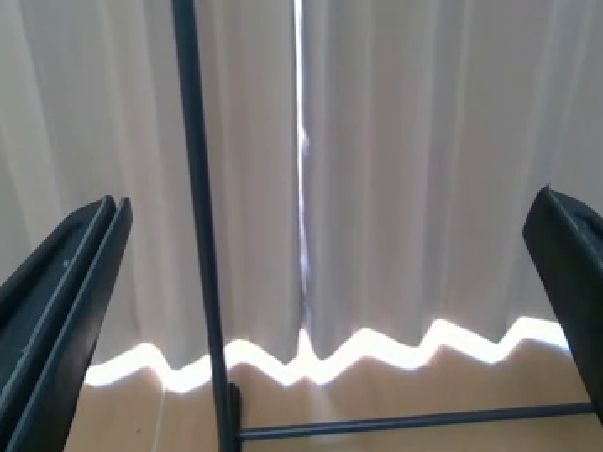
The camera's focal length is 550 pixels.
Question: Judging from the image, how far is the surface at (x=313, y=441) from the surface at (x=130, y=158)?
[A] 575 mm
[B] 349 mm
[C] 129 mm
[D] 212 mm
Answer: [A]

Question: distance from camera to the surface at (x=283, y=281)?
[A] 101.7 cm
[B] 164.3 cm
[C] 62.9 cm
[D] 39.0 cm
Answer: [A]

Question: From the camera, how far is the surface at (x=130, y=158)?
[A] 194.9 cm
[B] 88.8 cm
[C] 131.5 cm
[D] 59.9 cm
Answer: [B]

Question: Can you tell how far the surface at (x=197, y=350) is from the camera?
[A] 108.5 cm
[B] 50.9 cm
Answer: [A]

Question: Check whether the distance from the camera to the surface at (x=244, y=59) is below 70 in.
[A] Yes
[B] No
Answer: [A]

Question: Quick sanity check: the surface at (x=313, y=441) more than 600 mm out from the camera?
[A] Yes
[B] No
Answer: [A]

